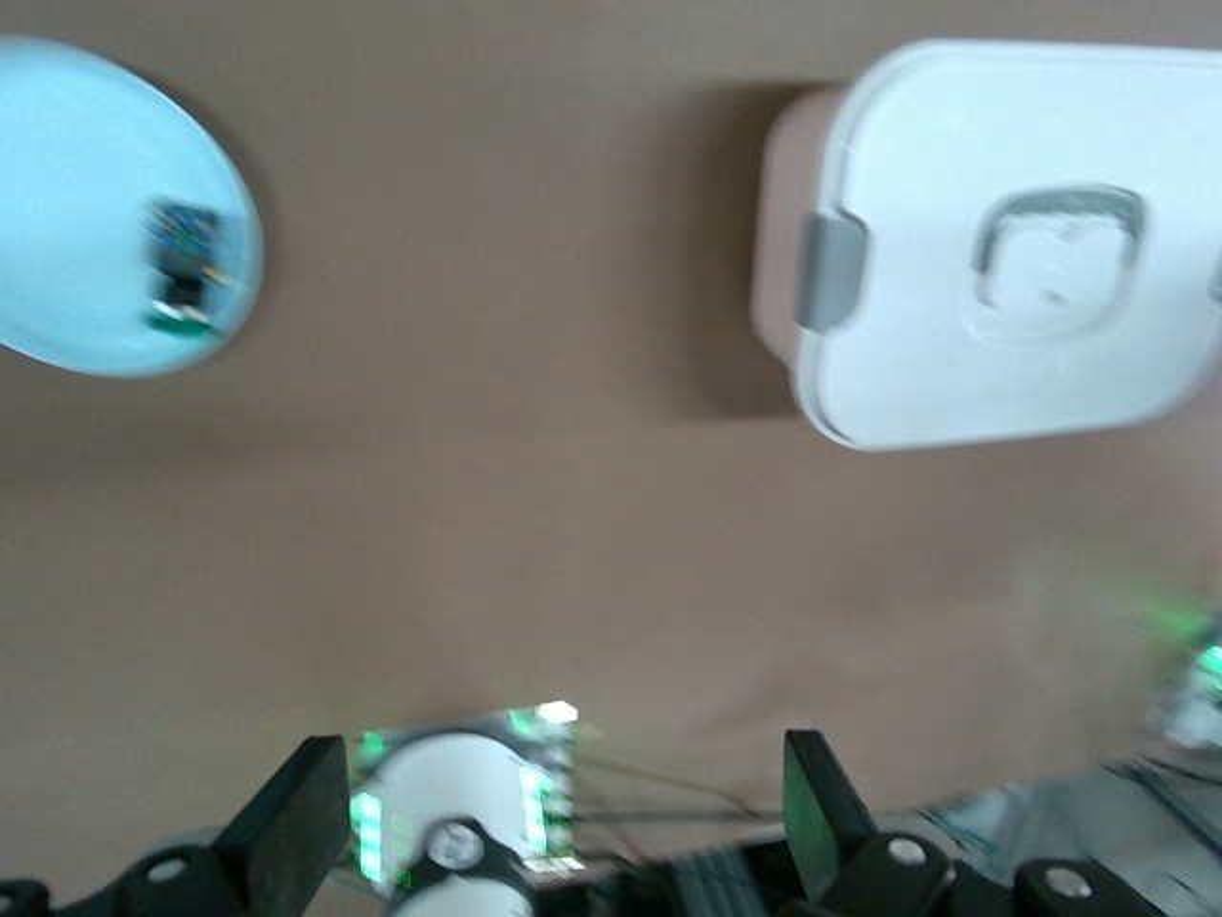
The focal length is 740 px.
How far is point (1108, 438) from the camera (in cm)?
74.5
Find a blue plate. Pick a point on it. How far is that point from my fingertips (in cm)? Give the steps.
Where the fingertips would meet: at (570, 746), depth: about 16.4 cm
Blue plate: at (77, 209), depth: about 44.3 cm
Forward = object depth - fingertip depth = 44.3 - 16.4 = 27.9 cm
Right of the fingertips: about -31.6 cm
Down from the fingertips: about -21.8 cm
Straight-line distance = sqrt(forward^2 + right^2 + down^2) = sqrt(27.9^2 + (-31.6)^2 + (-21.8)^2) = 47.5 cm
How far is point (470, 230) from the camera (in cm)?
50.8
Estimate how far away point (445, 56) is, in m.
0.460
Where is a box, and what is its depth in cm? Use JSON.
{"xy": [1012, 249], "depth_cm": 45.3}
